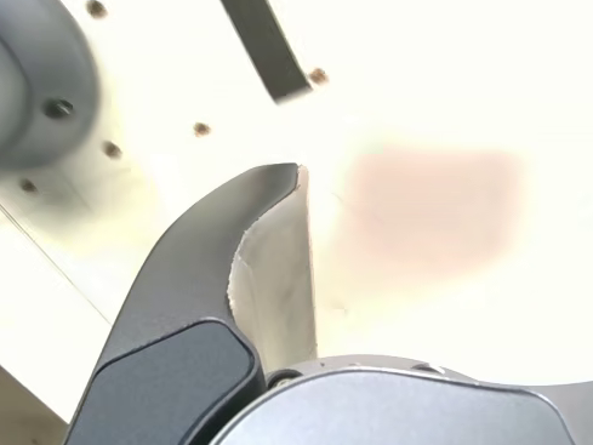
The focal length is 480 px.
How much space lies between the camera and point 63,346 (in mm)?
343

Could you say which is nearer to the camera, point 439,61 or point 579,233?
point 439,61

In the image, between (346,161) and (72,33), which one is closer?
(72,33)

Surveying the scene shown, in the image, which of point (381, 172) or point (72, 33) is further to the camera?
point (381, 172)

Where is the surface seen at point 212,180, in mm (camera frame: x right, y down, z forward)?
(-45, -23, 257)

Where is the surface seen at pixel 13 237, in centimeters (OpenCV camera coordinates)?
(-17.1, 0.9, 28.7)

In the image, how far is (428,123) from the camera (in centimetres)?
23.0

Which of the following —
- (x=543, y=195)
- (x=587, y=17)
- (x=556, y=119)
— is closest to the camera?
(x=587, y=17)

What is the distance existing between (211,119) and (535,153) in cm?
16.3

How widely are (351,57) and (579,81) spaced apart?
0.346 ft

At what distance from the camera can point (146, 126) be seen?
24.1cm

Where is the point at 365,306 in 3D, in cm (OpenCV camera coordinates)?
(4.4, 5.3, 30.1)

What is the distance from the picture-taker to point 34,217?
0.278m

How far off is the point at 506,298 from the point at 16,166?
0.290 m

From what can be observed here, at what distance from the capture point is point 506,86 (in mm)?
217

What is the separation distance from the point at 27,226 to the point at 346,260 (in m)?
0.191

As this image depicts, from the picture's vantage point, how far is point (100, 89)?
23.1 cm

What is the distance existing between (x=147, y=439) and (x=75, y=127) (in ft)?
0.672

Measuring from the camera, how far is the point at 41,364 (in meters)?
0.356

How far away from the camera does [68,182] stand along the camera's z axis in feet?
0.863

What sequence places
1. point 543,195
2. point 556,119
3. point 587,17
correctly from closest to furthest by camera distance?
point 587,17 < point 556,119 < point 543,195

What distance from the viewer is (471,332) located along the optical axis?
0.307 meters

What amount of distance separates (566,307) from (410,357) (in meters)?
0.103
